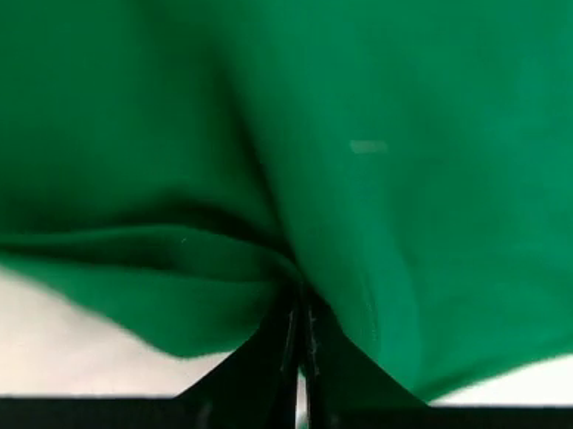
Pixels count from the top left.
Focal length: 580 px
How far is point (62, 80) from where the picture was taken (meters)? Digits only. 0.12
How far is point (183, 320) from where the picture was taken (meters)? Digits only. 0.14
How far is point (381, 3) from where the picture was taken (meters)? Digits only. 0.12
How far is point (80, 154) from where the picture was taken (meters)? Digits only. 0.12
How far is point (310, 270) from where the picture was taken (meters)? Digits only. 0.14
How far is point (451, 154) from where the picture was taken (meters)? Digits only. 0.13
